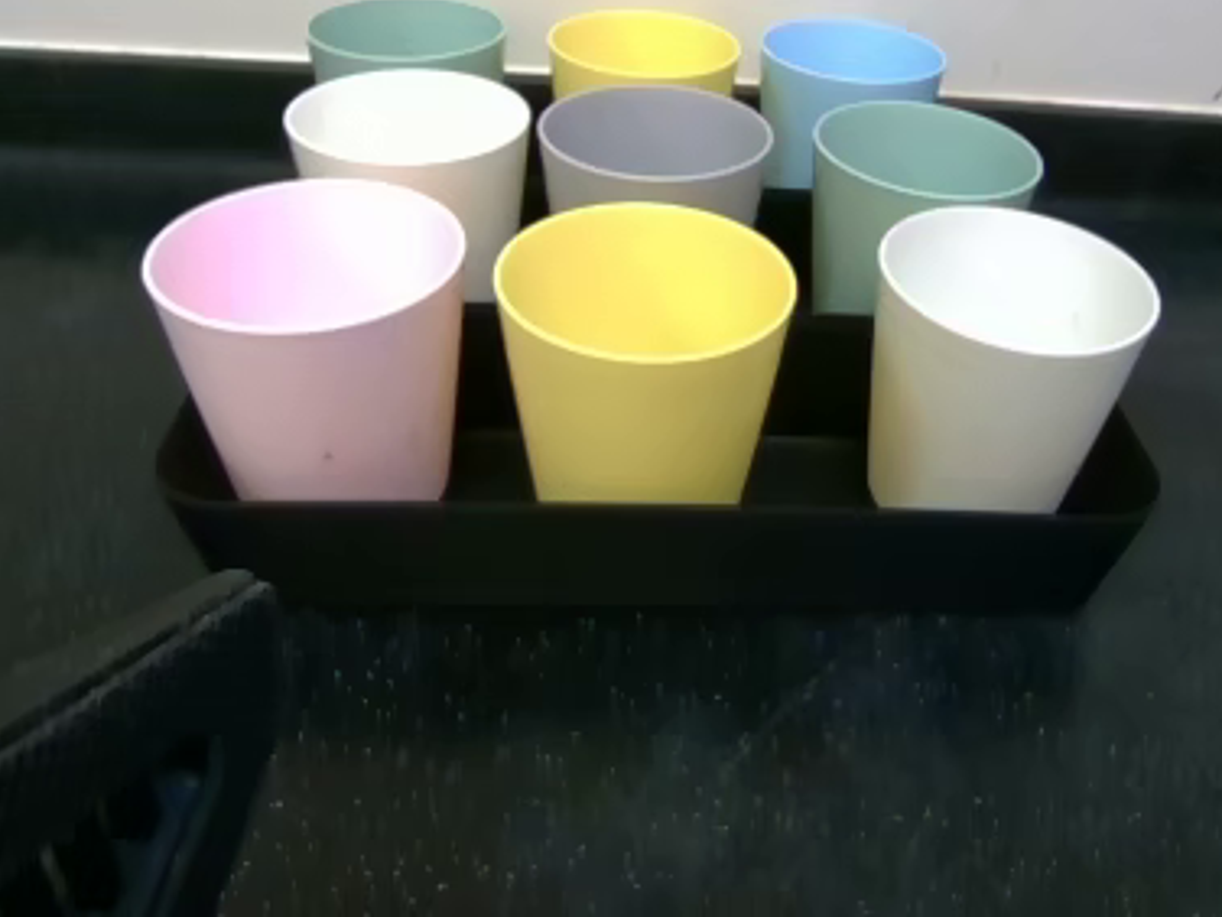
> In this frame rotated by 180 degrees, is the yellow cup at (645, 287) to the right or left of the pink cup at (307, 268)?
left
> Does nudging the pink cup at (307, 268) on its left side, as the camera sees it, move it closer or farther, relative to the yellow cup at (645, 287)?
closer
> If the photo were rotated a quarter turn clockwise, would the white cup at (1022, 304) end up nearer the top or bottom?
bottom
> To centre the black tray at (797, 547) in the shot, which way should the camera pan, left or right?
right
